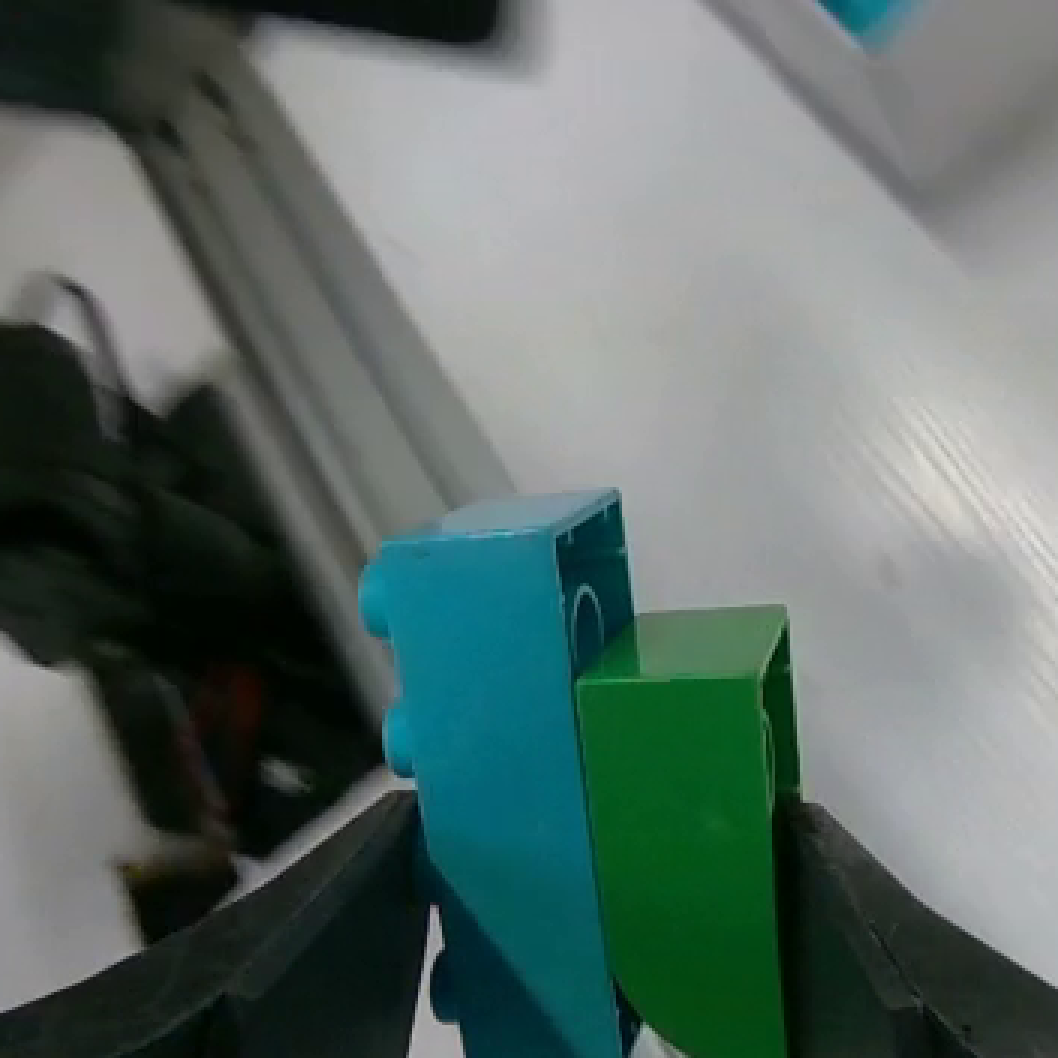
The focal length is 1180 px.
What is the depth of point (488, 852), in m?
0.126
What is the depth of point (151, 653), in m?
0.409
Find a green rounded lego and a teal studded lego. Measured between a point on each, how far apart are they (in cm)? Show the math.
Green rounded lego: at (698, 837), depth: about 12.0 cm
Teal studded lego: at (518, 822), depth: about 12.4 cm
Gap across the image: about 1.9 cm
Depth gap = 12.4 - 12.0 = 0.4 cm
Total distance = sqrt(gap across the image^2 + depth gap^2) = sqrt(1.9^2 + 0.4^2) = 1.9 cm
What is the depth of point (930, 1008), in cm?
8.1
